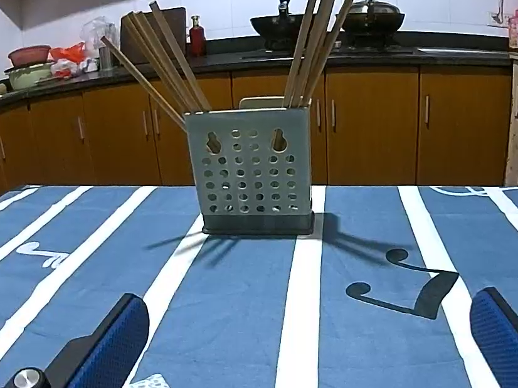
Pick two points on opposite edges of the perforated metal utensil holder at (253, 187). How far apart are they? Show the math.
Physical span: about 12.8 cm
Opposite edges: (193, 170), (309, 164)
Span in the image = sqrt((309 - 193)^2 + (170 - 164)^2) = 116 px
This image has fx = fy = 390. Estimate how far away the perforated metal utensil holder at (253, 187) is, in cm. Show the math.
Distance = focal length * physical span / span in the image = 390 * 12.8 / 116 = 43.0 cm
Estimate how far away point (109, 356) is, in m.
0.084
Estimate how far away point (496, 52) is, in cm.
191.5
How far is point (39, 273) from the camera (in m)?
0.347
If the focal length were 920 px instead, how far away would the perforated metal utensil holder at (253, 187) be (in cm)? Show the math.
Distance = focal length * physical span / span in the image = 920 * 12.8 / 116 = 101.5 cm
